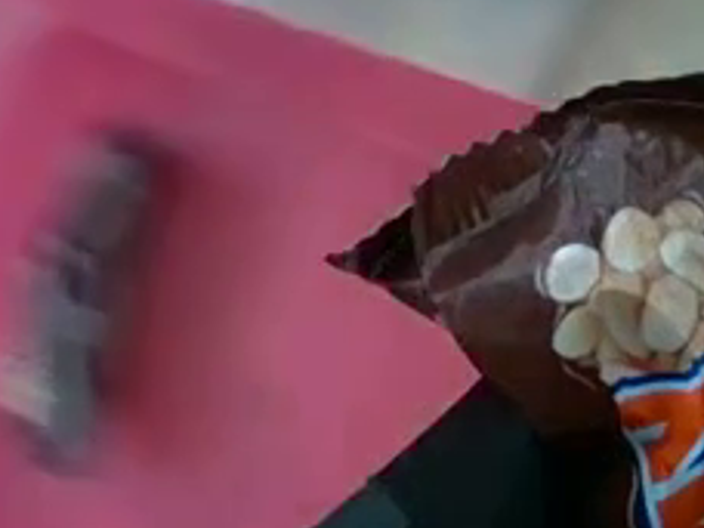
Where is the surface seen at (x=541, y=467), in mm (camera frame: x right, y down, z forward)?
(17, 18, 87)

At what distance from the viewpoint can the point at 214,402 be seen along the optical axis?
0.30 meters

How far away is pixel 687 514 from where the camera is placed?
8.0 cm

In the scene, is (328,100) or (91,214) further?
(91,214)

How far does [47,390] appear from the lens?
0.30m

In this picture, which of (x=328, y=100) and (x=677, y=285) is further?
(x=328, y=100)

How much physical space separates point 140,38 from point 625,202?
0.873 ft

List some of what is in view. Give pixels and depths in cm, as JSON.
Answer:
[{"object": "chocolate bar", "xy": [640, 341], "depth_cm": 7.9}]

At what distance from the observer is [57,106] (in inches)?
13.42

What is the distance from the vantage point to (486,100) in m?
0.22

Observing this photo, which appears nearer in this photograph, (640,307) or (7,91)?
(640,307)

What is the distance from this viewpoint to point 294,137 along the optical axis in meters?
0.30

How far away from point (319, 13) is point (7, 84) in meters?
0.11

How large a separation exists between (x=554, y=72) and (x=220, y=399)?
0.13m

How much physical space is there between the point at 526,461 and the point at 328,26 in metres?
0.25

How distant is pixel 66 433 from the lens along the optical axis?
0.981 feet

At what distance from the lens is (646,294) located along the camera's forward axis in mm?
78

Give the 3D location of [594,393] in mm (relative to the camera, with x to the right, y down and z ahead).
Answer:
(20, 11, 82)
